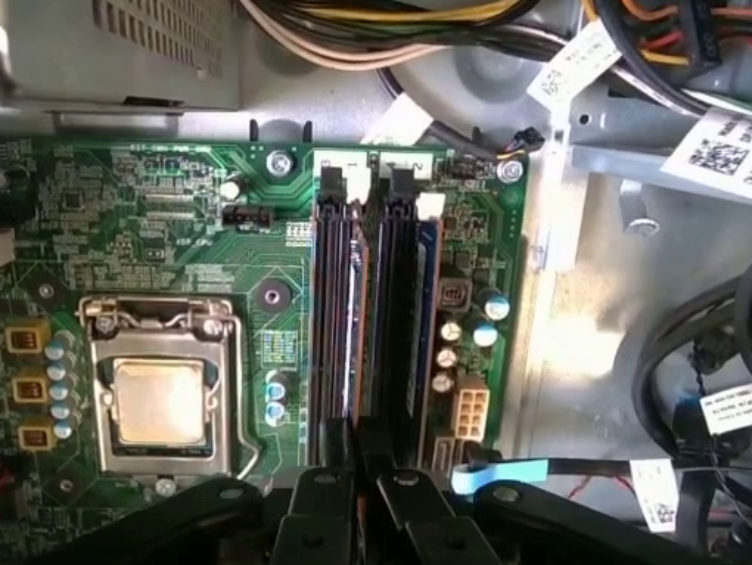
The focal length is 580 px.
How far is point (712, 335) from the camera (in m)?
0.20
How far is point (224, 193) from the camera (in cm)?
17.3
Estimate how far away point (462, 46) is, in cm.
17.6
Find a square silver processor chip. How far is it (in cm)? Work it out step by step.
Pixel: (158, 393)
Endpoints: (115, 402), (204, 402)
Size in pixels = 204 - 115 = 89 px
Real size ≈ 3.0 cm
Distance from the camera = focal length * real size / size in pixels = 580 * 3.0 / 89 = 19.6 cm
